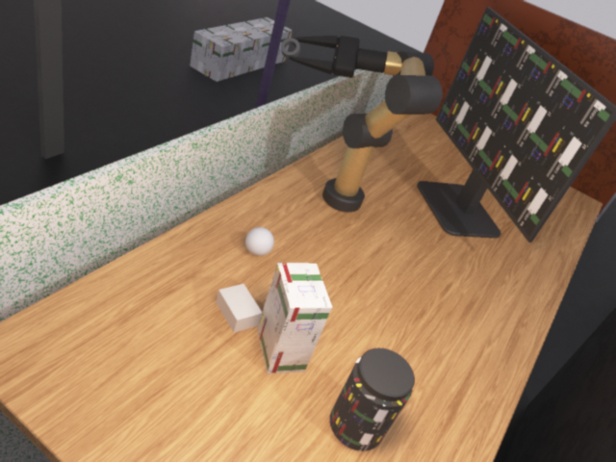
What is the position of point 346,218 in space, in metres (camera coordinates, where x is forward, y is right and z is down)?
(1.276, 0.091, -0.030)

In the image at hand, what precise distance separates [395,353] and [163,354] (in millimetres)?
363

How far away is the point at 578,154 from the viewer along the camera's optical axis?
105.5 cm

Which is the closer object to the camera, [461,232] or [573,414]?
[461,232]

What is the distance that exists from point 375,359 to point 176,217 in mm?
644

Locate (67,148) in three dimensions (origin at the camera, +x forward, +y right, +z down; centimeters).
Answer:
(268.0, -118.3, -40.5)

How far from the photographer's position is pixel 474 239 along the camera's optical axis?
134.8 cm

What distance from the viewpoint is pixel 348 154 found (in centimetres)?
122.8

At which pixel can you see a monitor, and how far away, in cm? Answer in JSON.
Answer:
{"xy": [514, 132], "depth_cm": 123.2}

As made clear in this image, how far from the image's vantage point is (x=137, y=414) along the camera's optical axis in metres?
0.77

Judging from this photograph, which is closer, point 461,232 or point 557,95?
point 557,95

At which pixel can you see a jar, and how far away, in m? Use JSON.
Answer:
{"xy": [372, 398], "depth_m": 0.742}

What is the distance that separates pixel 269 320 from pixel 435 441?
32.8 cm

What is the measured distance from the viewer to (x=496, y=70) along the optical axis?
130.4 centimetres

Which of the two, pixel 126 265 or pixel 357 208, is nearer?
pixel 126 265

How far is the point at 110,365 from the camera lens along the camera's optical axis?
0.82m

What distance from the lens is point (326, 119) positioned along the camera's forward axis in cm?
163.2

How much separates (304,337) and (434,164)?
36.27 inches

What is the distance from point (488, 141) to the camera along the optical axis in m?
1.32

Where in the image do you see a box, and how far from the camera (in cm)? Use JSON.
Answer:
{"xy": [293, 318], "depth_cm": 80.2}
